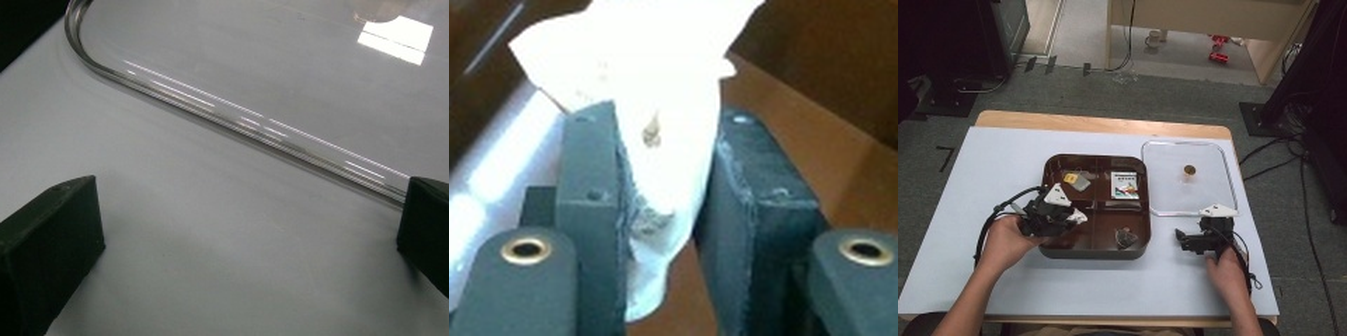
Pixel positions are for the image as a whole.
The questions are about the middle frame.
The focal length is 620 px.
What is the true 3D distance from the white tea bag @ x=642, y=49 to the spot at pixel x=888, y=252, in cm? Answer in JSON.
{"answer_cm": 4.6}

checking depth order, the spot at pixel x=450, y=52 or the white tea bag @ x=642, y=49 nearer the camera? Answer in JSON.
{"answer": "white tea bag @ x=642, y=49"}

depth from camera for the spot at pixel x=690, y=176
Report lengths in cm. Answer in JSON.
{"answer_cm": 9.0}

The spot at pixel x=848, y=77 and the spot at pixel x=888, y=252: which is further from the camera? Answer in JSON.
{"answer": "spot at pixel x=848, y=77"}

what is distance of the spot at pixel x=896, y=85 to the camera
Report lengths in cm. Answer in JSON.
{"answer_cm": 13.6}

